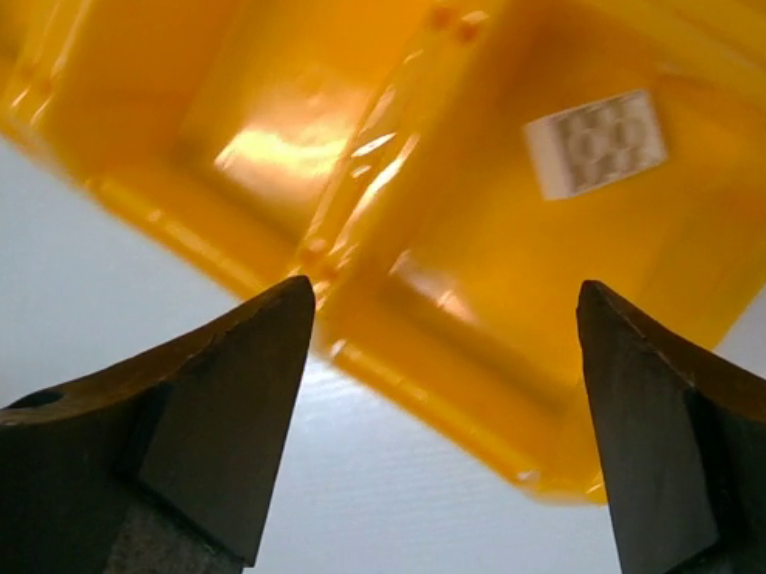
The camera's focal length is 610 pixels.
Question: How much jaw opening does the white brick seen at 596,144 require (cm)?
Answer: The estimated width of the white brick seen at 596,144 is 3.1 cm.

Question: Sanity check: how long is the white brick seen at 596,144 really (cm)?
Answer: The actual length of the white brick seen at 596,144 is close to 5.2 cm.

